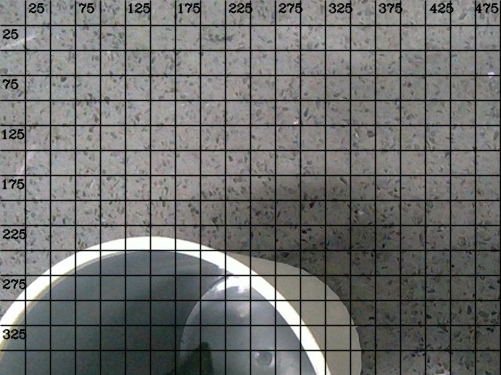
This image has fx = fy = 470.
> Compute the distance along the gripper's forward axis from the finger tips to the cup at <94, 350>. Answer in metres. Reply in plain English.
Along the tool axis, the cup at <94, 350> sits beyond the tool tip by 0.022m.
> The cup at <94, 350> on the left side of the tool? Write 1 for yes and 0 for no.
1
